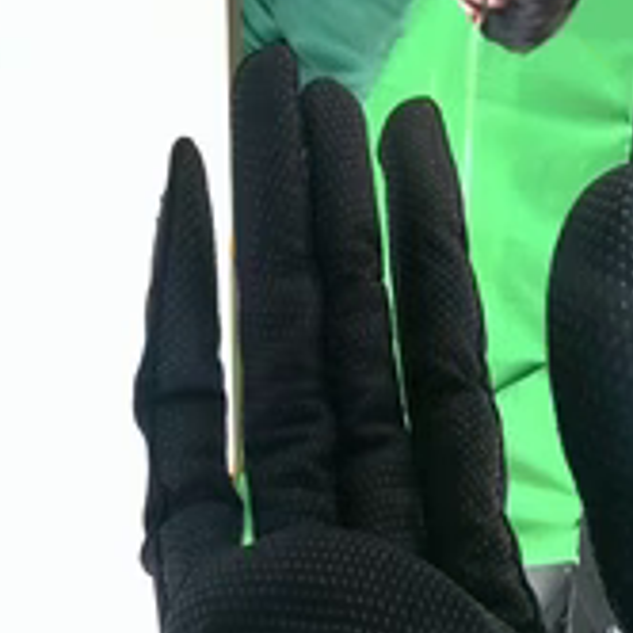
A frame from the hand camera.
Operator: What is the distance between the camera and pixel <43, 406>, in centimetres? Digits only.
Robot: 18.1
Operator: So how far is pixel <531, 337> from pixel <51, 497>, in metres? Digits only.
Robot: 1.354
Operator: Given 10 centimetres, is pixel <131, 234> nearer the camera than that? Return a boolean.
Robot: false
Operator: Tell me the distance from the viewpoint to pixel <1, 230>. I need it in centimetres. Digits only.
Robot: 16.2
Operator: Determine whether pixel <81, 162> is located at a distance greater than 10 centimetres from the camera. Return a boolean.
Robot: true
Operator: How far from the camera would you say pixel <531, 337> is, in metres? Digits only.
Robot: 1.293
